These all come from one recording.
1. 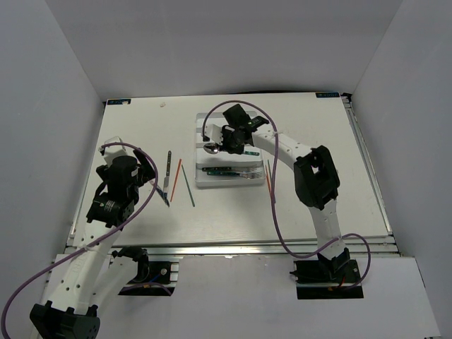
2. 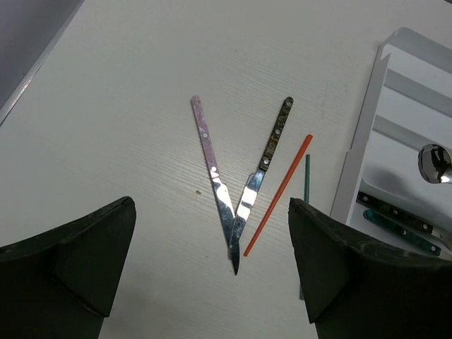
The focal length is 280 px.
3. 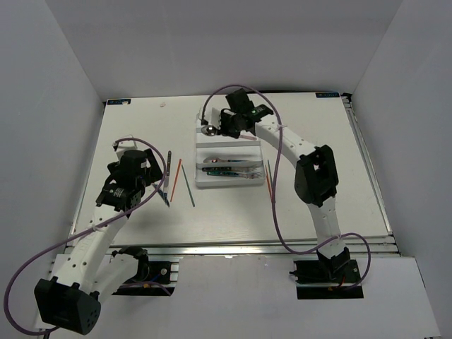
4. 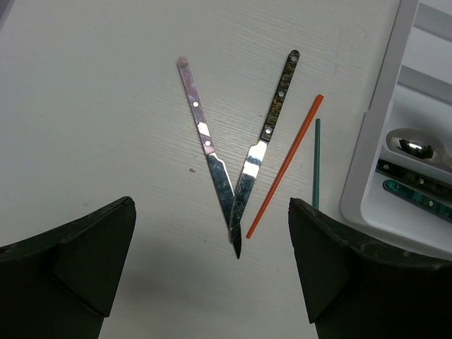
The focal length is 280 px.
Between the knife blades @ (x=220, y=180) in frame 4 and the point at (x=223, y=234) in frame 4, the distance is 0.061 metres.
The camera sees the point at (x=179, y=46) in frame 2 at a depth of 0.391 metres.
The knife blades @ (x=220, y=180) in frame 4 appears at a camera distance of 0.312 metres.
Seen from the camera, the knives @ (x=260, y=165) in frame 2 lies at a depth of 0.366 metres.
